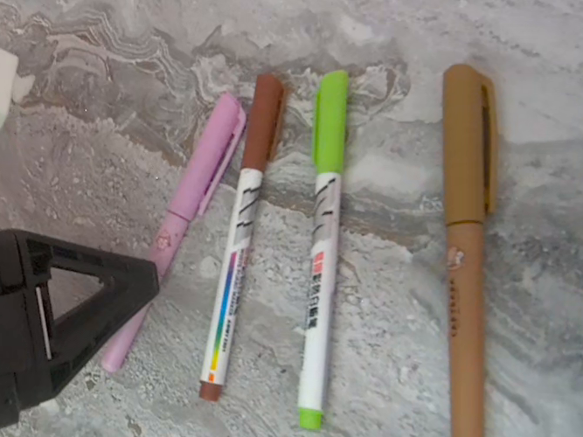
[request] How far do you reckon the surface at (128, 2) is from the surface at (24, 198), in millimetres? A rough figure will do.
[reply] 120 mm
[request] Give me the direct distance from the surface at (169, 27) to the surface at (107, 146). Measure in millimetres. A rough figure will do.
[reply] 66 mm
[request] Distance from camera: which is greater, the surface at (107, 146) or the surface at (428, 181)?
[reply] the surface at (107, 146)
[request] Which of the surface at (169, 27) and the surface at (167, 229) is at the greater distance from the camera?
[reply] the surface at (169, 27)
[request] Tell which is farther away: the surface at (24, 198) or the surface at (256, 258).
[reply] the surface at (24, 198)
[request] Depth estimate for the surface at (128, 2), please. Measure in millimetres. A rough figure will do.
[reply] 342 mm
